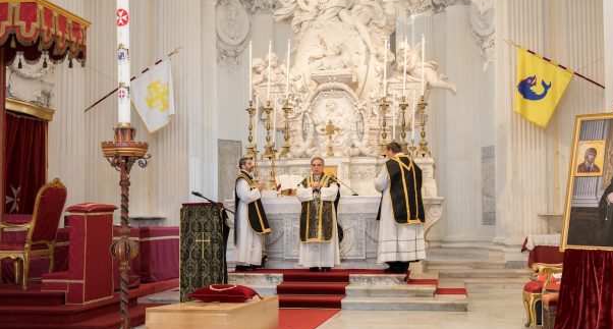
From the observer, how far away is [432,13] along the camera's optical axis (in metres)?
17.1

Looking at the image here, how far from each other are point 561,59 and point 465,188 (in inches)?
142

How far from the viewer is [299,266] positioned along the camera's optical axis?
10.9 metres

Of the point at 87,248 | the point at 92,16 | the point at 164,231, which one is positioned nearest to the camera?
the point at 87,248

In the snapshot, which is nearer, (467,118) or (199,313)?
(199,313)

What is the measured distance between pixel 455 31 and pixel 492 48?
1222 millimetres

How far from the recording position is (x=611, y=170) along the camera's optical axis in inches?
222

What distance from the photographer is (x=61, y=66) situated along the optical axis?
14285 mm

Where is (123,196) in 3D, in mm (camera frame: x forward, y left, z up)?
(4324, 1050, -182)

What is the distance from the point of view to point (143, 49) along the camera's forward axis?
1593 cm

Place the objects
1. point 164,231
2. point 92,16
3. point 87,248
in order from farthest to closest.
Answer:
point 92,16, point 164,231, point 87,248

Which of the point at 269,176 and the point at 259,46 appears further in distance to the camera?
the point at 259,46

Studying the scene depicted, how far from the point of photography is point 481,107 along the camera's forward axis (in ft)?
53.2

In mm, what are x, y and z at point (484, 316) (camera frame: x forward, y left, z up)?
(8690, -2084, -1780)

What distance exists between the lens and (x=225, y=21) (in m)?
17.4

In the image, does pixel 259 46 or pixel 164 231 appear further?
pixel 259 46

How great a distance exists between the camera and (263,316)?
6.54 m

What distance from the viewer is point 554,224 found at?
13784 millimetres

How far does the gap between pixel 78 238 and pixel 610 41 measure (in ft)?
18.8

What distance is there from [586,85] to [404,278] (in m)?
6.12

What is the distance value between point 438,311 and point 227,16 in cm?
1044

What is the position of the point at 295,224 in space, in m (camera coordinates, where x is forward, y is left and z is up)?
(11.35, 0.16, -0.91)

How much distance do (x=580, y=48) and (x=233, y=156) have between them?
7.98 m
